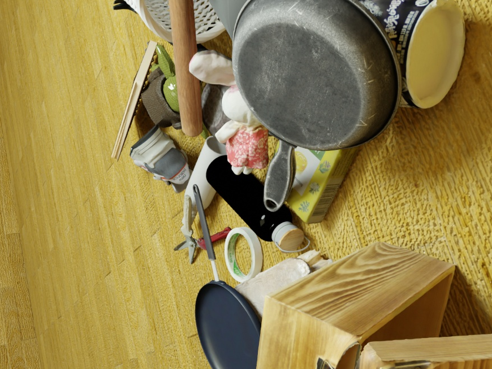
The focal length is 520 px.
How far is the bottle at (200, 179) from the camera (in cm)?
94.2
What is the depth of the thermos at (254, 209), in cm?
80.0
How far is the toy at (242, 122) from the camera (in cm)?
74.4
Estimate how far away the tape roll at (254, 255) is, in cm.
88.3
